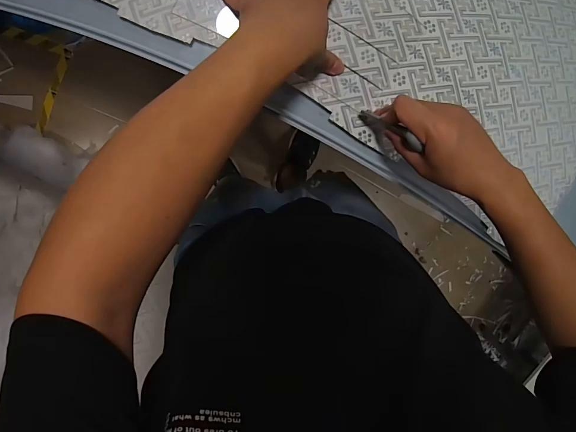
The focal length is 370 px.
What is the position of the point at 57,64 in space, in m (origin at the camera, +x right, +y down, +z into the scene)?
(-0.915, -0.634, 1.168)

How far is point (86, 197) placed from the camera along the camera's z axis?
0.616ft

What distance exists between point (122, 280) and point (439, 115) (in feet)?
0.961

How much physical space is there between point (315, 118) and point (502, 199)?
9.00 inches

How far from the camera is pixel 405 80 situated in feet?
1.337

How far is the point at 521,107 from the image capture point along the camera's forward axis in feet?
1.413

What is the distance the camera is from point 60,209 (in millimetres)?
193

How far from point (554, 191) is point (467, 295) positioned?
1.307 meters

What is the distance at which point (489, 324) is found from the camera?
1690mm

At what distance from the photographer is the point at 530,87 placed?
0.424 metres

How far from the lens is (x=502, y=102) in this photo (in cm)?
42.7

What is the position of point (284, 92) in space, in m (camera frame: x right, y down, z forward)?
(-0.004, -0.145, 0.413)

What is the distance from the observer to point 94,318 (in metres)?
0.183

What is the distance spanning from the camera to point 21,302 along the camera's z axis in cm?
17.2

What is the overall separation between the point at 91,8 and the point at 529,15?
58.4 cm

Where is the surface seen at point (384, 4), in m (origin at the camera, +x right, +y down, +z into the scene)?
(0.114, -0.257, 0.378)

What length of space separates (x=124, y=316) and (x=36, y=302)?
58mm
